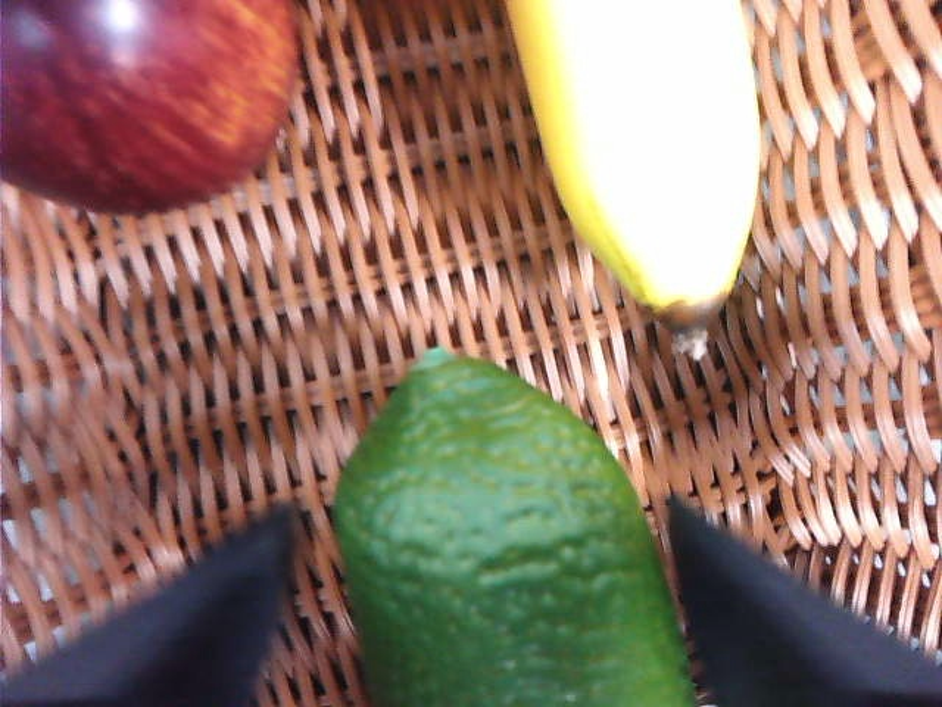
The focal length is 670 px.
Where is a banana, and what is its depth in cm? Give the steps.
Position in the image: (641, 133)
Opposite edges: (555, 183), (759, 163)
Span in the image = √((759 - 555)² + (183 - 163)²) = 205 px
Real span ≈ 3.4 cm
Distance from the camera = focal length × real span / span in the image = 670 × 3.4 / 205 = 11.1 cm
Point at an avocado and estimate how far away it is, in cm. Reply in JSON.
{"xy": [508, 553], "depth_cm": 9.3}
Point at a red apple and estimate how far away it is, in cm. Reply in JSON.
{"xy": [140, 96], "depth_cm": 9.7}
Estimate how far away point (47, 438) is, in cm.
13.5
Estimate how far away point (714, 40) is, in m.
0.107
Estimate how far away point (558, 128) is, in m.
0.115
